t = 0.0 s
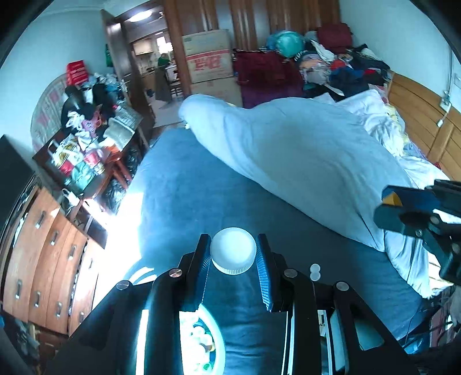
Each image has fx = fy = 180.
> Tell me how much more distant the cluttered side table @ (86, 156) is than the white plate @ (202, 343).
723 millimeters.
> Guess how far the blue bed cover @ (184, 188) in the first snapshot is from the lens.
789 millimeters.
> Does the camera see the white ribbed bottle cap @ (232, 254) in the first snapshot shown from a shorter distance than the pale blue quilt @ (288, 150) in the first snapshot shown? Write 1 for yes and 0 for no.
1
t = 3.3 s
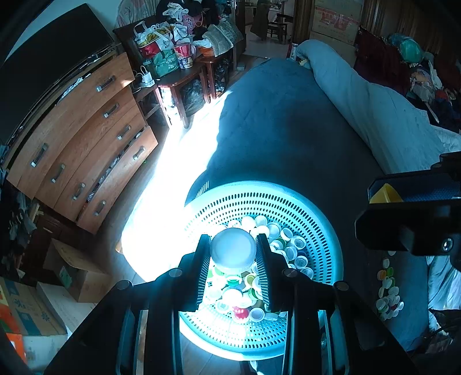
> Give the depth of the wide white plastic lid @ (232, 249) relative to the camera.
117 millimeters.
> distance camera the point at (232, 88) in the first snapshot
1341 millimeters.
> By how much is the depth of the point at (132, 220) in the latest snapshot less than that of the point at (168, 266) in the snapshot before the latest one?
97 millimeters.
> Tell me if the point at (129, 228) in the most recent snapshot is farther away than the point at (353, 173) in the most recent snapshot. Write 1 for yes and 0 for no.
0
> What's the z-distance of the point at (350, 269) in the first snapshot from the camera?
451 millimeters.
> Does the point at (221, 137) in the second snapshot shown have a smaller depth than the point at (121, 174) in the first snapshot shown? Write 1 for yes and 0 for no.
1
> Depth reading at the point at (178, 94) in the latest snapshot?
1068 millimeters.
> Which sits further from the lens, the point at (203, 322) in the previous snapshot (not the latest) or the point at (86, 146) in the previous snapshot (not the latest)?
The point at (86, 146) in the previous snapshot (not the latest).
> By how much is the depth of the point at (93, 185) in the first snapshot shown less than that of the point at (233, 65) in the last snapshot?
598 millimeters.
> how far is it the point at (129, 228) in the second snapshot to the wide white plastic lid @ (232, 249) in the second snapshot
433 millimeters.
